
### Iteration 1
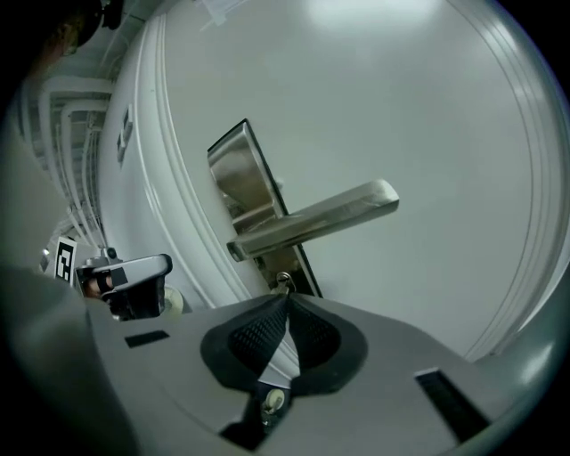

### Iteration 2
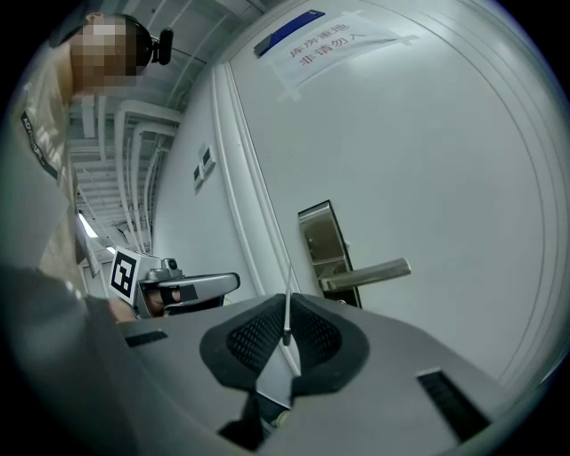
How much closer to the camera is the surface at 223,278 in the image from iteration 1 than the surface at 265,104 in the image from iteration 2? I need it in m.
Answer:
0.071 m
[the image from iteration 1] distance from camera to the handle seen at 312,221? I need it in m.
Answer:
0.077 m
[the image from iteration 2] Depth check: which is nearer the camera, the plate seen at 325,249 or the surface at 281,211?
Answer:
the plate seen at 325,249
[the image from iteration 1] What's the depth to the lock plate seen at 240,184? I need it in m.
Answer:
0.145 m
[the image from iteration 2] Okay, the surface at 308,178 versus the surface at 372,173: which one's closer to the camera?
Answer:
the surface at 372,173
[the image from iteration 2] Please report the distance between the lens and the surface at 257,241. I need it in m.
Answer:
0.325 m
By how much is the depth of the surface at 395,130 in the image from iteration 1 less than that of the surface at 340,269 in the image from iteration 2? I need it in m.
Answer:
0.130 m
